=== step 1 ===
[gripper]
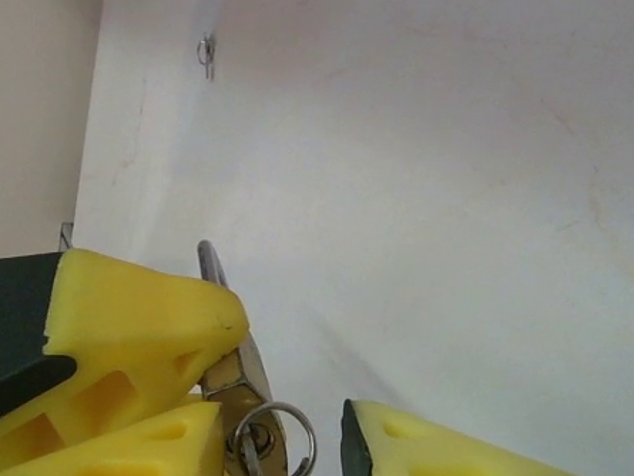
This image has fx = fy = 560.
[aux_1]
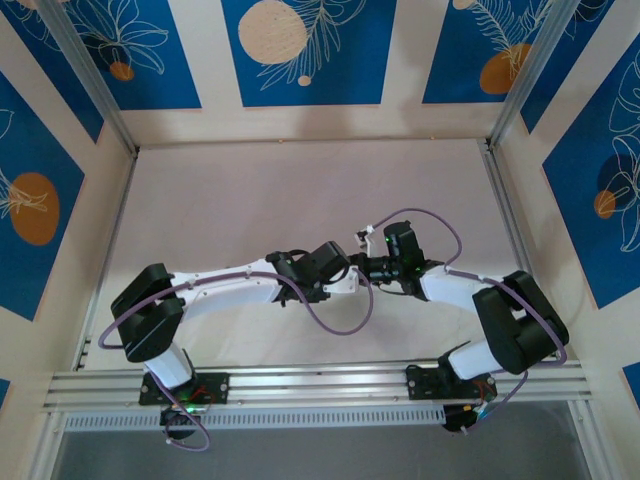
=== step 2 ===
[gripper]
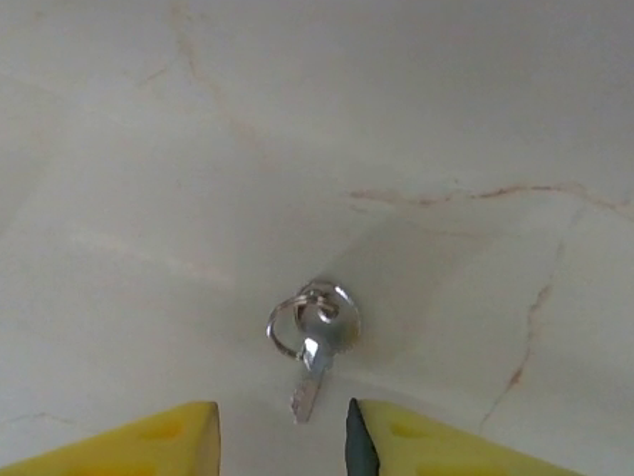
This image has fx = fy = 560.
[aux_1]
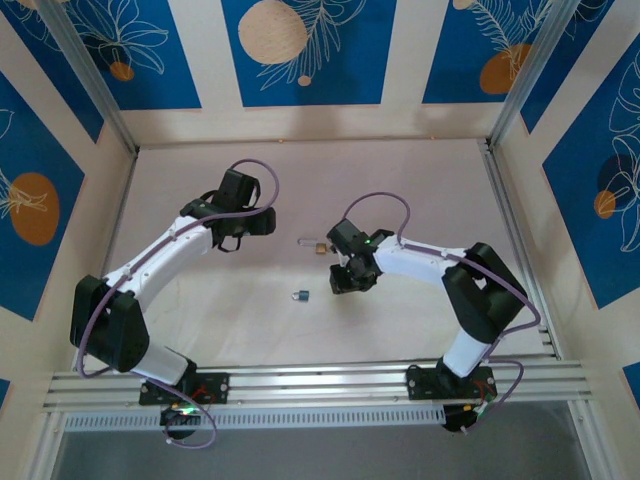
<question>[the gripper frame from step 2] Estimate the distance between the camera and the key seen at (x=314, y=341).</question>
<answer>4.2 in</answer>
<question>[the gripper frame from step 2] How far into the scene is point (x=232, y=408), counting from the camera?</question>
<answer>4.6 in</answer>
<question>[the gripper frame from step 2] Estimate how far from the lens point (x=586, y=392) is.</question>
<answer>4.0 in</answer>
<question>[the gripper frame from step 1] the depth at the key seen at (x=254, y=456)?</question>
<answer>4.2 in</answer>
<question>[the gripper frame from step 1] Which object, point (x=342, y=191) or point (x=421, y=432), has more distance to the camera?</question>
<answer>Point (x=342, y=191)</answer>
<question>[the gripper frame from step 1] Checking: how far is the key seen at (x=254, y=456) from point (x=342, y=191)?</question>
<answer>5.3 in</answer>
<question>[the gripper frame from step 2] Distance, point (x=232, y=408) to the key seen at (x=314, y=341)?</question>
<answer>1.0 in</answer>
